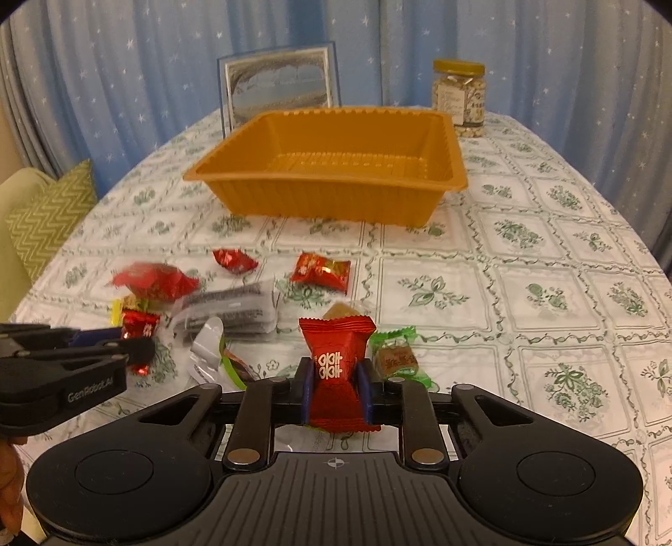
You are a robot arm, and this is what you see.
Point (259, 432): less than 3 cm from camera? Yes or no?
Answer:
no
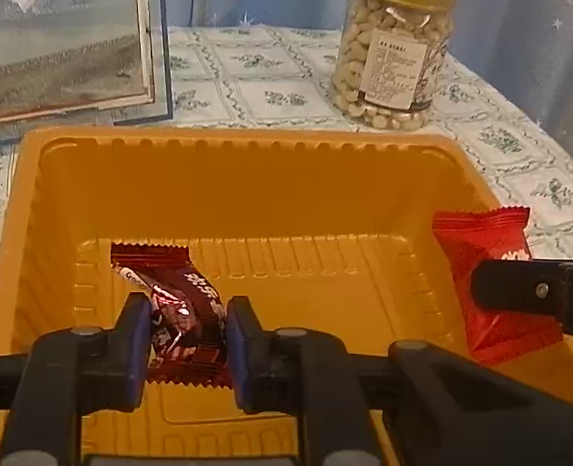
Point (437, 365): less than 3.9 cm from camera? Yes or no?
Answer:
no
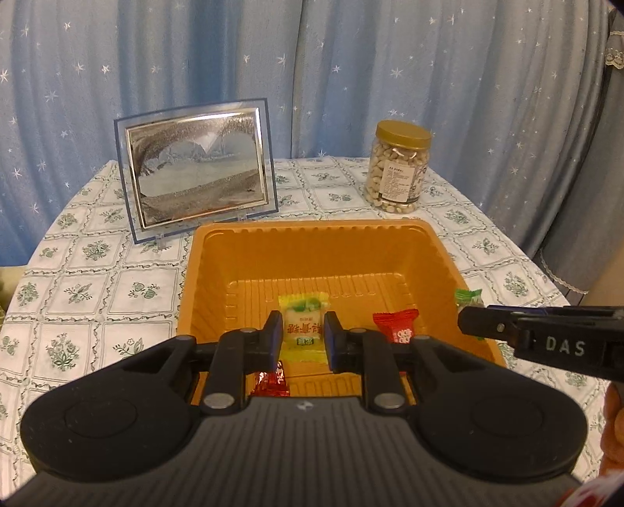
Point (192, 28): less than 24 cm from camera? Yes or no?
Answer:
no
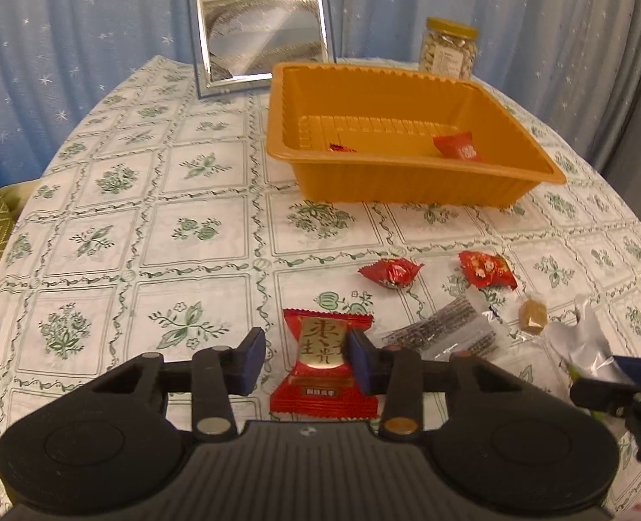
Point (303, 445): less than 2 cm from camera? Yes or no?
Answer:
no
